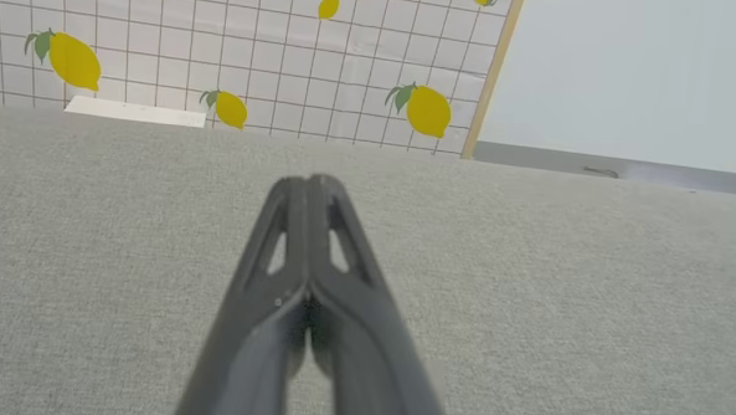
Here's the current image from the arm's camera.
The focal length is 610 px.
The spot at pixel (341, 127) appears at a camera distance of 1022mm.
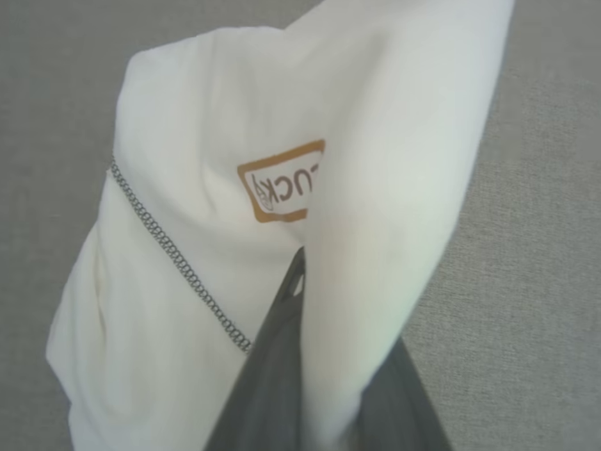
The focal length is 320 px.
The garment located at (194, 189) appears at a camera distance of 136mm.
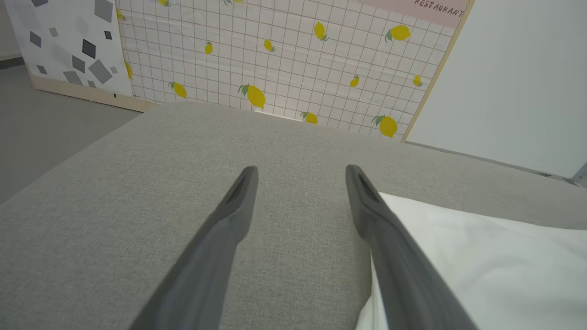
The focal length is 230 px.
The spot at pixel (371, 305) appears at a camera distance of 197mm.
